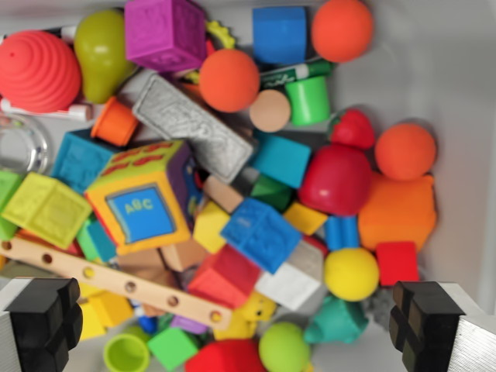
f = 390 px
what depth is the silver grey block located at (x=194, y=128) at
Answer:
15.6 in
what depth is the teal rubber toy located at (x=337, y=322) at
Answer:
17.9 in
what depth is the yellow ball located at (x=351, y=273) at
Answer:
17.2 in
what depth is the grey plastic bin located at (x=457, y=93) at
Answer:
15.4 in
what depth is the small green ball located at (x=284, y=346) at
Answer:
18.3 in
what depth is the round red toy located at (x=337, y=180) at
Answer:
15.6 in
